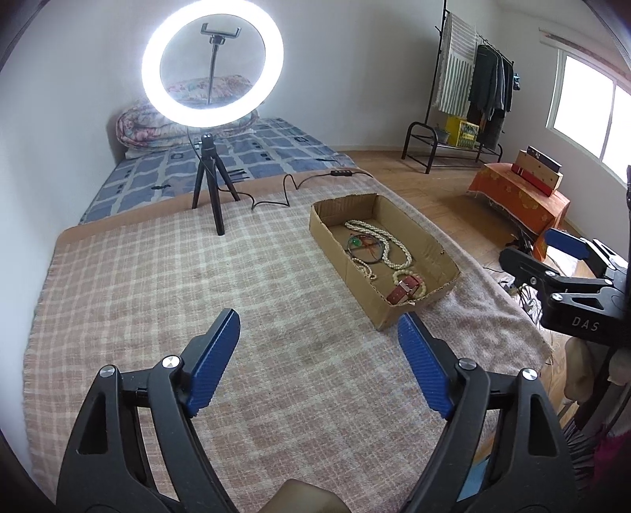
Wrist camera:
measured depth of the blanket at (158, 276) - 0.360 meters
Distance (point (166, 374), the blanket at (158, 276)) - 0.373 meters
the tray at (394, 312) depth (from camera) - 0.301 meters
point (350, 177) z distance from camera - 0.723 meters
spatial distance the tray at (394, 312) to point (438, 265) - 0.161 meters
d(point (455, 165), point (509, 308)) - 2.207 meters
